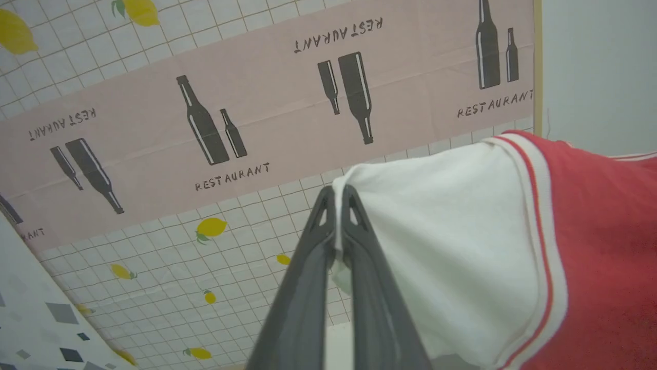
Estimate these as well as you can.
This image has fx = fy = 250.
lens-to-surface at (198, 171) distance (inches)	20.9
the bottle-printed wall seen at (267, 118) depth estimate (inches)	19.8
camera-to-surface at (236, 325) distance (inches)	27.5
estimated depth of the surface at (239, 315) (inches)	26.9
